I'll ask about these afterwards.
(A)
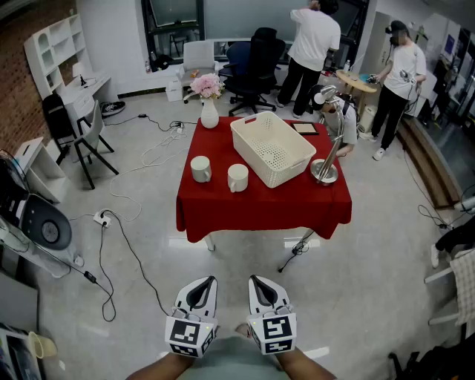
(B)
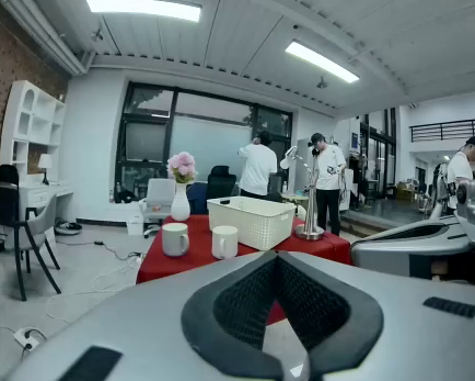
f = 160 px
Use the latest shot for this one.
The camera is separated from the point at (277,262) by 0.1 m.
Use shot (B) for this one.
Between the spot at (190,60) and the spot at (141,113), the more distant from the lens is the spot at (141,113).
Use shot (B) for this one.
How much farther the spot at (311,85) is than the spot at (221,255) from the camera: 2.1 m.
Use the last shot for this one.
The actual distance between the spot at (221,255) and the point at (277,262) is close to 0.5 m.
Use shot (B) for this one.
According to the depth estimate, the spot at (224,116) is 3.2 m from the camera.
